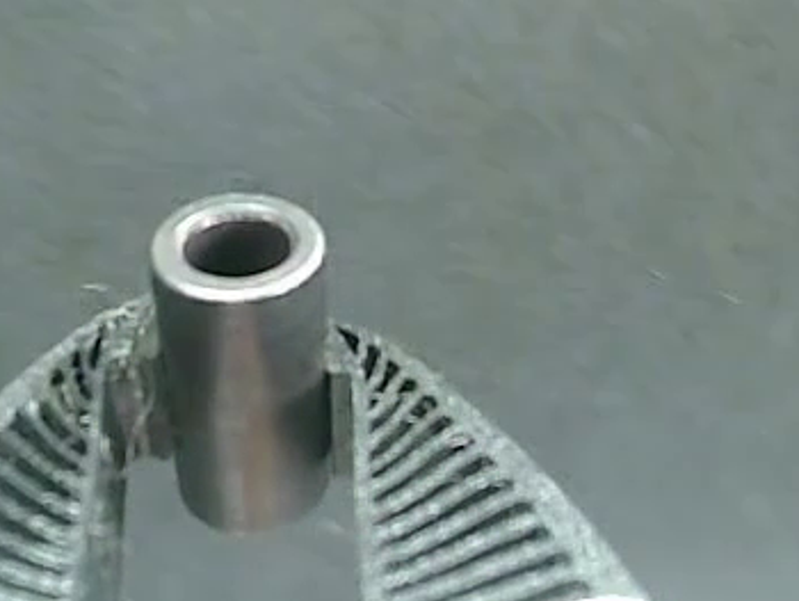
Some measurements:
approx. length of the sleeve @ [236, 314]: 41 millimetres
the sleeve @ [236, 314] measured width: 20 millimetres
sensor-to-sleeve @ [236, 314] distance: 110 millimetres
